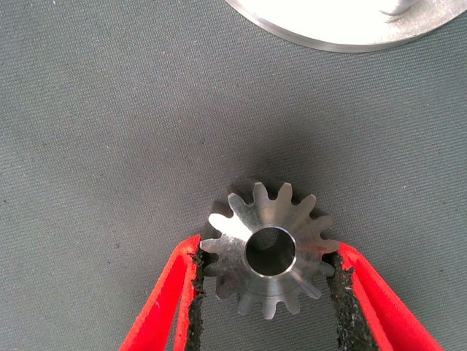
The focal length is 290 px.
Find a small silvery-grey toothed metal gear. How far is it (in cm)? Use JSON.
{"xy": [268, 276], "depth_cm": 8.2}
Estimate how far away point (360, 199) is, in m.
0.110
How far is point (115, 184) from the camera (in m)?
0.104
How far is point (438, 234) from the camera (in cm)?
11.3
